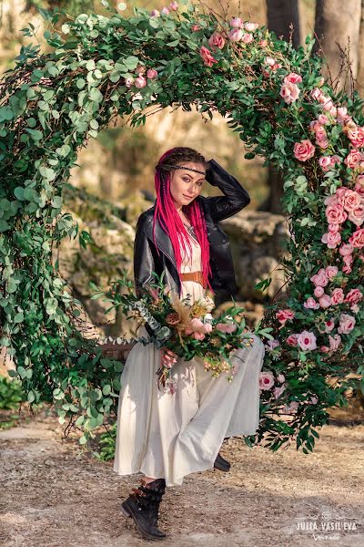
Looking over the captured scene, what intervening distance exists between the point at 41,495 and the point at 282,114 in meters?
2.88

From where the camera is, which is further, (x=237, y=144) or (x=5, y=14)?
(x=237, y=144)

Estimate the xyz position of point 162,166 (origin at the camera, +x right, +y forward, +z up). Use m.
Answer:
(-0.11, 4.95, 0.62)

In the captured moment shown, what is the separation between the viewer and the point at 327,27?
7.69 meters

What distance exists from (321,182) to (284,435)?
4.95ft

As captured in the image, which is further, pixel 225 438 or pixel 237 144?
pixel 237 144

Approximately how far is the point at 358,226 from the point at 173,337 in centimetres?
122

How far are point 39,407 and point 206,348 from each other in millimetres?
3580

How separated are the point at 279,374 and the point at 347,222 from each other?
0.95 meters

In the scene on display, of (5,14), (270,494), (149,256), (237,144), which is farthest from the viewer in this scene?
(237,144)

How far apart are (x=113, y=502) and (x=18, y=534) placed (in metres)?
0.76

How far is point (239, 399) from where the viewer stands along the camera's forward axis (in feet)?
15.8

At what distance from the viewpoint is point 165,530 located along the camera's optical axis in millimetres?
4969

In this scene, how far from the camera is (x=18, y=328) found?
201 inches

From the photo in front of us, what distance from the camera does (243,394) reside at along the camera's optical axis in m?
4.81

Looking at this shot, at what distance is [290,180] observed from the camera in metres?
4.90

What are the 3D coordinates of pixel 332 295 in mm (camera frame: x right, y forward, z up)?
(848, 4840, -126)

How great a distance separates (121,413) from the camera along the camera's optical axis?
4.77 m

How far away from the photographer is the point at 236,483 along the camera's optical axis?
5.84 metres

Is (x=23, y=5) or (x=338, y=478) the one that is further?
(x=23, y=5)

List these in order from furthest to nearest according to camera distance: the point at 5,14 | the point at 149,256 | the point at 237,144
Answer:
the point at 237,144, the point at 5,14, the point at 149,256

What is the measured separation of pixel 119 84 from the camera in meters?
5.00

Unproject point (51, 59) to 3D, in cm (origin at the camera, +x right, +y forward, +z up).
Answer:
(-75, 495, 123)
